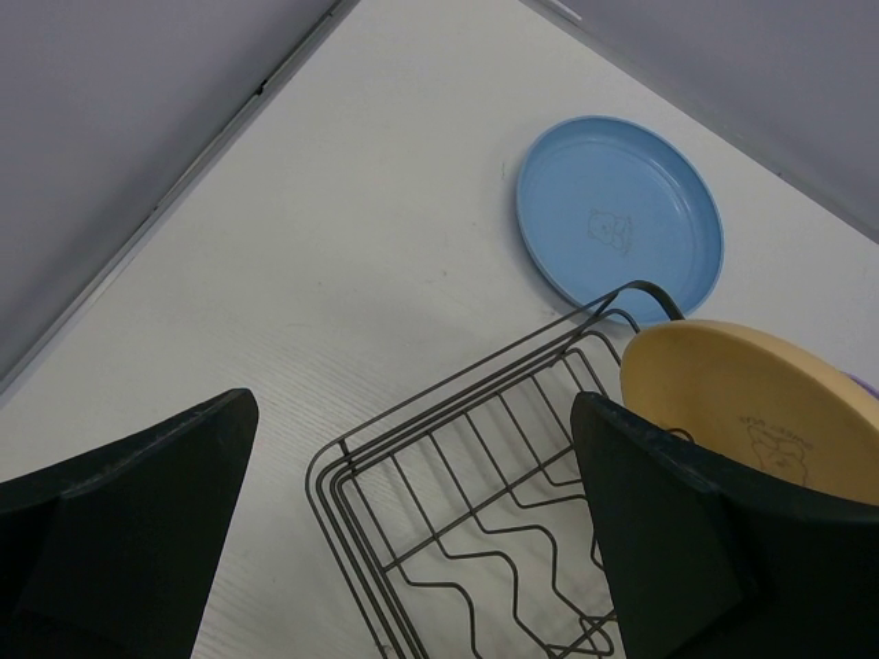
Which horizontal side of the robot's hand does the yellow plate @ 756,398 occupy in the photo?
right
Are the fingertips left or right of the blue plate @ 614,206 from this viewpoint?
left
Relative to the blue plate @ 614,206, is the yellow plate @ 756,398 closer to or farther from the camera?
closer
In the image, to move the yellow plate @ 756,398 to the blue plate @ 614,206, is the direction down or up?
up
